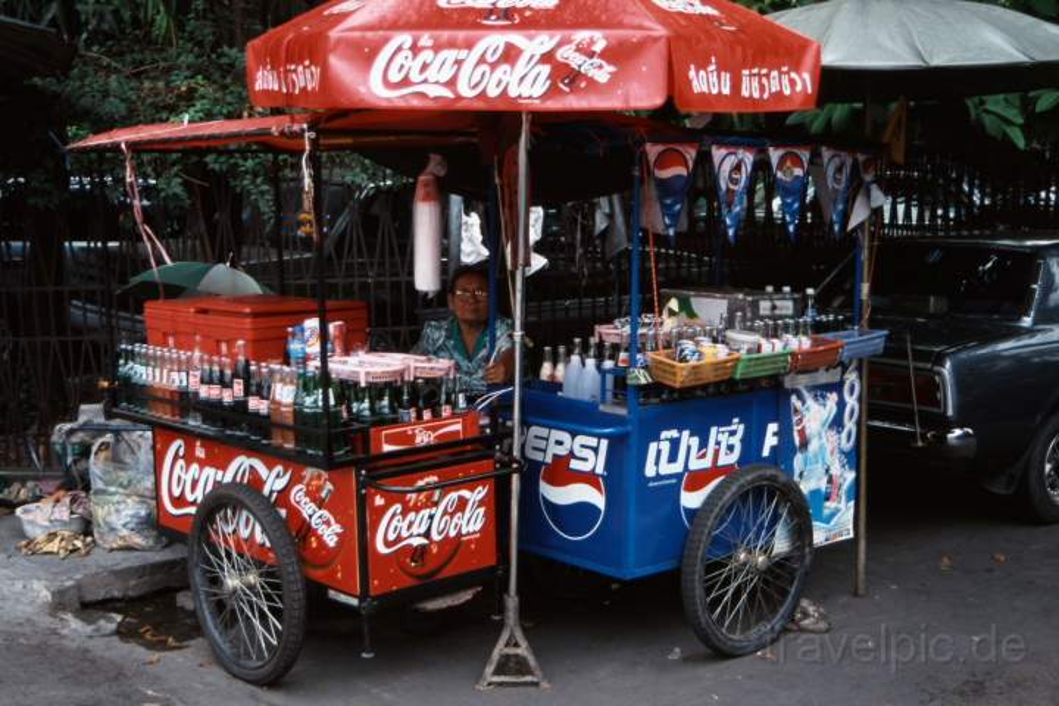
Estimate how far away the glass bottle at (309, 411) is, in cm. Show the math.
Edges: (310, 370), (310, 452)
Physical span: about 30.2 cm
Span in the image = 452 - 370 = 82 px
Focal length: about 1190 px
Depth = focal length * physical span / span in the image = 1190 * 30.2 / 82 = 438.3 cm
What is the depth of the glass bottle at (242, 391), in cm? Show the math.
Edges: (241, 340), (240, 430)
Physical span: about 36.0 cm
Span in the image = sqrt((241 - 240)^2 + (430 - 340)^2) = 90 px
Depth = focal length * physical span / span in the image = 1190 * 36.0 / 90 = 476.0 cm
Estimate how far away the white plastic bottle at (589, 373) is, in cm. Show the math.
Edges: (593, 336), (589, 401)
Physical span: about 27.3 cm
Span in the image = sqrt((593 - 589)^2 + (401 - 336)^2) = 65 px
Depth = focal length * physical span / span in the image = 1190 * 27.3 / 65 = 499.8 cm
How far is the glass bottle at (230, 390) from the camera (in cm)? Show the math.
Edges: (226, 359), (232, 430)
Physical span: about 28.8 cm
Span in the image = sqrt((232 - 226)^2 + (430 - 359)^2) = 71 px
Depth = focal length * physical span / span in the image = 1190 * 28.8 / 71 = 482.7 cm
